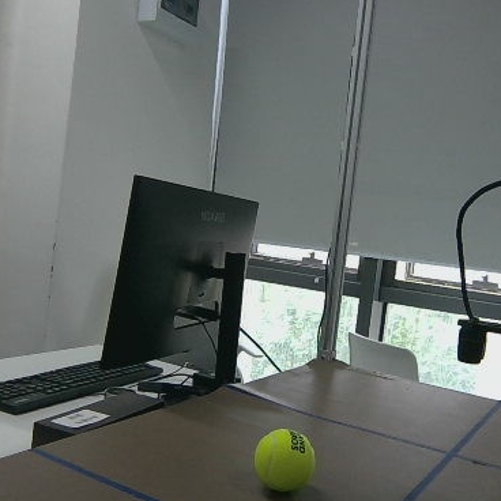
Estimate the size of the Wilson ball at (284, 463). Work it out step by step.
True size ~ 6.6 cm
Edge pixels: (284, 429), (284, 492)
Size in pixels = 492 - 429 = 63 px
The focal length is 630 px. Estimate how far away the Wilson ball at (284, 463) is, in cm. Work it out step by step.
Depth = focal length * true size / size in pixels = 630 * 6.6 / 63 = 66.0 cm
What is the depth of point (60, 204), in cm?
227.2
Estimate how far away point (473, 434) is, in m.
1.002
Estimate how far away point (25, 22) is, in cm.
234.4
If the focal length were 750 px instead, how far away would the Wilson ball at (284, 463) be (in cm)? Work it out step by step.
Depth = focal length * true size / size in pixels = 750 * 6.6 / 63 = 78.6 cm
